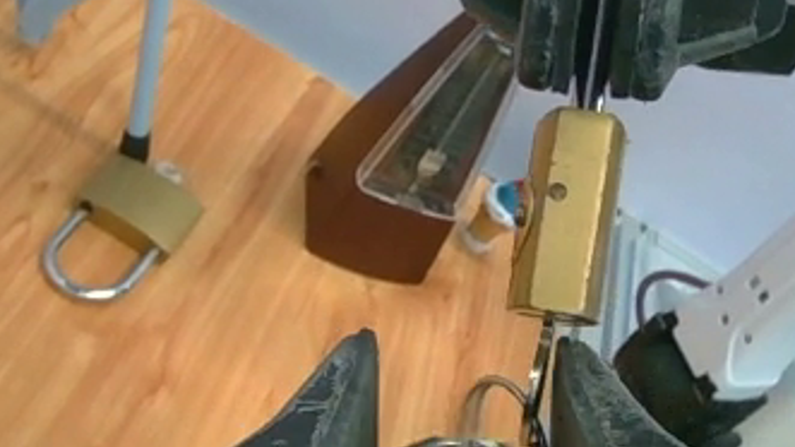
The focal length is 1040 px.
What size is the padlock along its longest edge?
0.027 m
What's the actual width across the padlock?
0.011 m
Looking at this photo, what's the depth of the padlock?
0.131 m
